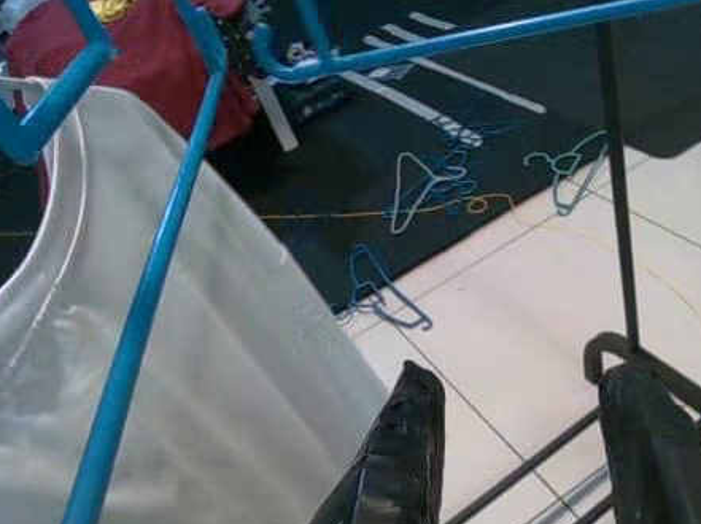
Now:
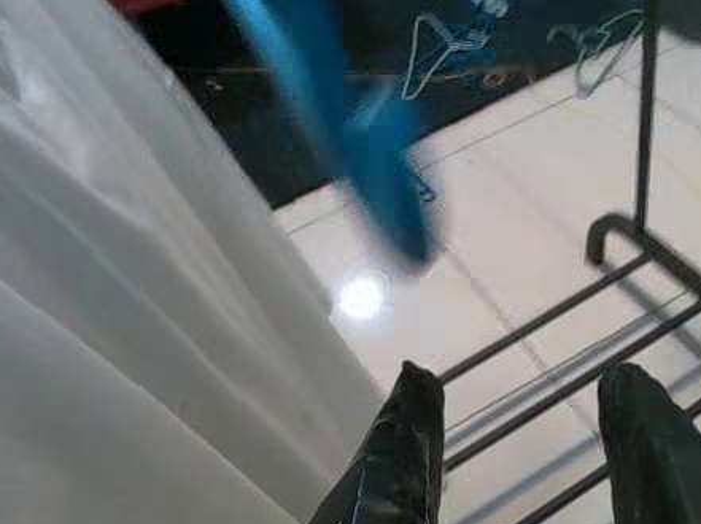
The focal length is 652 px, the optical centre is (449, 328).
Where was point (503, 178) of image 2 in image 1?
[495, 303]
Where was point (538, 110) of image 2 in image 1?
[521, 233]
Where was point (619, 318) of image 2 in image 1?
hidden
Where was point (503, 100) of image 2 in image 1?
[487, 225]
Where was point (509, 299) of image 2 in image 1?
[515, 430]
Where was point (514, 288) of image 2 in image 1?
[518, 414]
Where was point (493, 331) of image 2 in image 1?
[503, 464]
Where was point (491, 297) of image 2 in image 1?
[497, 426]
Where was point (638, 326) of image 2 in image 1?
hidden
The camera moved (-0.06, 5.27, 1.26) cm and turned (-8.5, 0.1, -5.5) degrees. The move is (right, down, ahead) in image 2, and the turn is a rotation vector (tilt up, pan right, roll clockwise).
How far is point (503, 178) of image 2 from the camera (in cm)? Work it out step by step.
Same point in image 1: (495, 303)
Lens distortion: small
Corrected for the turn = (495, 303) rotated by (8.5, -0.1, 5.5) degrees = (502, 210)
Disparity in y = 210 - 178 = 32 px
Pixels from centre = 210 - 328 = -118 px
Depth = (focal length * move down - pixels from centre * move ahead) / disparity = (652 * 5.27 - (-118) * 1.26) / 32 = (3436.04 - (-148.68)) / 32 = 3584.72 / 32 = 112.0 cm
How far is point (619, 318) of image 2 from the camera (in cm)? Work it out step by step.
Same point in image 1: hidden, so can't triangulate
Depth ≈ 91.9 cm
